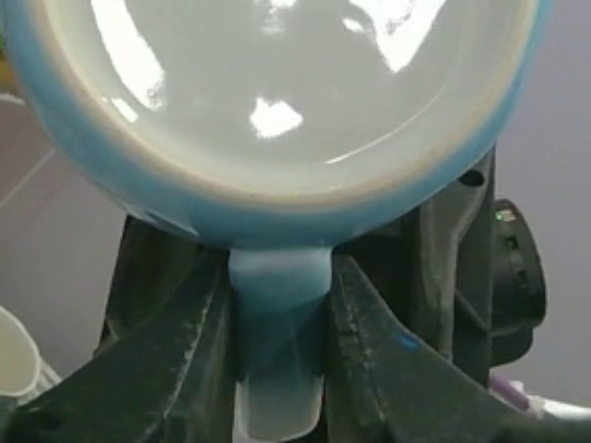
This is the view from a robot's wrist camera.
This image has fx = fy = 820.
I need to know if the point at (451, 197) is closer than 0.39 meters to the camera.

yes

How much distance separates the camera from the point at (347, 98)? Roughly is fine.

0.11 meters

